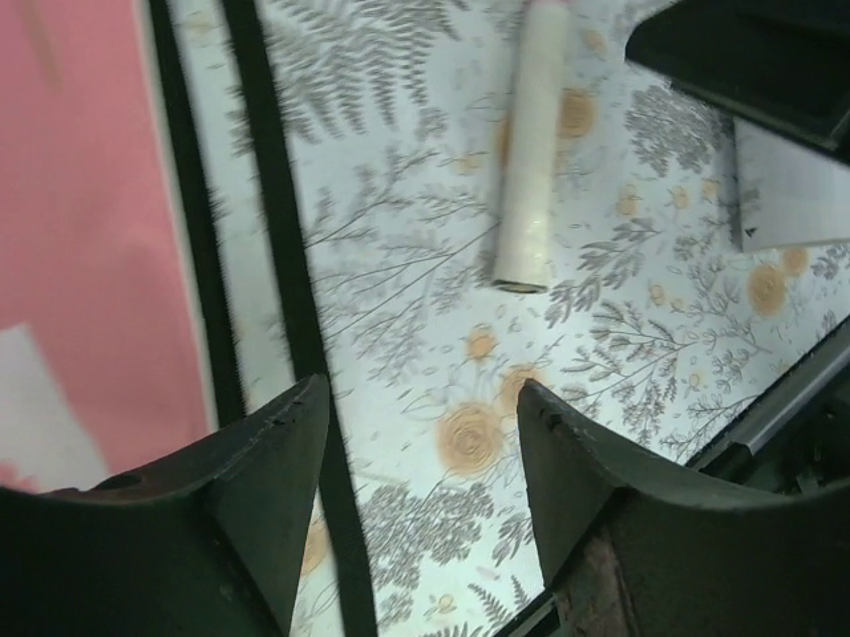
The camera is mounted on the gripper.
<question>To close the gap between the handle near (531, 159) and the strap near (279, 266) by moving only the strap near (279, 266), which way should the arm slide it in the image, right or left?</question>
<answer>right</answer>
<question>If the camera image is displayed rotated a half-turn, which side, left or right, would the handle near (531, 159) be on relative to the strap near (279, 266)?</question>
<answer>left</answer>
